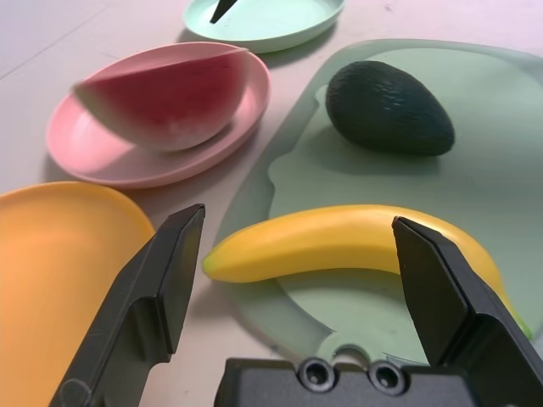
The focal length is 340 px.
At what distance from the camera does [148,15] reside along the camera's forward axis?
468 millimetres

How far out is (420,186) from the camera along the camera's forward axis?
22.9 cm

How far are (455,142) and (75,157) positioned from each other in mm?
307

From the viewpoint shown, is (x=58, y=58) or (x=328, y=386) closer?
(x=328, y=386)

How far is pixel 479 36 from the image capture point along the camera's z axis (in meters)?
0.336

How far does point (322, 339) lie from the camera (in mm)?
177

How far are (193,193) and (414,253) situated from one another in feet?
0.609

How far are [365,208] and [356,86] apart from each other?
0.312 feet

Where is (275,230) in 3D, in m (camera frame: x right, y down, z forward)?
(0.003, 0.014, 0.186)

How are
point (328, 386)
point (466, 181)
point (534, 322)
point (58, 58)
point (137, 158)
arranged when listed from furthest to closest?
point (58, 58)
point (137, 158)
point (466, 181)
point (534, 322)
point (328, 386)

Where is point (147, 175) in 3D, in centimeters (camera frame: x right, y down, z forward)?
(-10.0, -2.4, 27.0)

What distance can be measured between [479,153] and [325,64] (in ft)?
0.568

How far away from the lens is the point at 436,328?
9.2 cm

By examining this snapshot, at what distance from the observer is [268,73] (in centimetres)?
29.6

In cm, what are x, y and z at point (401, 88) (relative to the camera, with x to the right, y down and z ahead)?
(8.9, -7.9, 22.5)

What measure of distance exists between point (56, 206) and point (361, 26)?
0.357 metres

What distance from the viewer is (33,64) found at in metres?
0.420

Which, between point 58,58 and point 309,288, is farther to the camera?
point 58,58

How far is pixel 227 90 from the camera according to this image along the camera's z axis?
0.792 ft

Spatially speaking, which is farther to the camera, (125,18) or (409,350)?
(125,18)

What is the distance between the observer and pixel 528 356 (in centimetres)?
6.8

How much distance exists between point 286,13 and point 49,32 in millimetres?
343

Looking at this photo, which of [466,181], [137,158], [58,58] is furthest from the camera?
[58,58]
